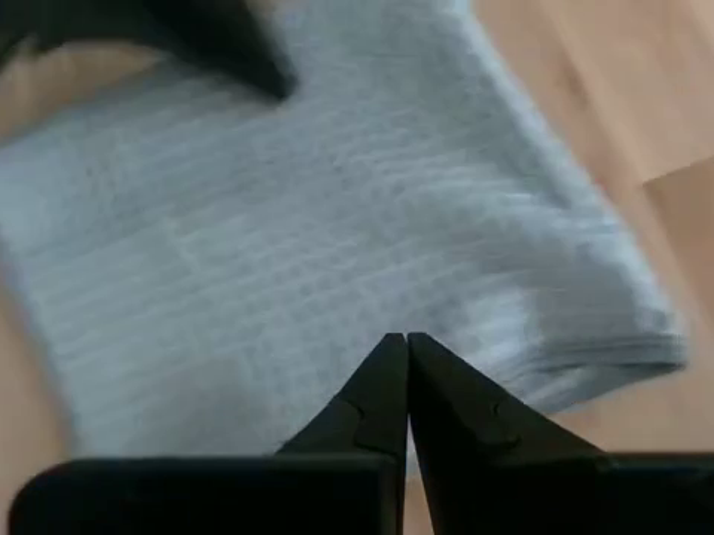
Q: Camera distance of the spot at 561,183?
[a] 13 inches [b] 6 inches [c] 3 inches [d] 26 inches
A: [b]
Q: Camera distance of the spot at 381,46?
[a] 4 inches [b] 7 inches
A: [b]
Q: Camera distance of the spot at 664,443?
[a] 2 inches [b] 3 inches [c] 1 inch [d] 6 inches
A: [d]
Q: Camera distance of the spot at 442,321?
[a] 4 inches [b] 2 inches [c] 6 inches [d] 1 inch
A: [c]
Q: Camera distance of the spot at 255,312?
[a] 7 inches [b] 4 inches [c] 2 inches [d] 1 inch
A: [a]
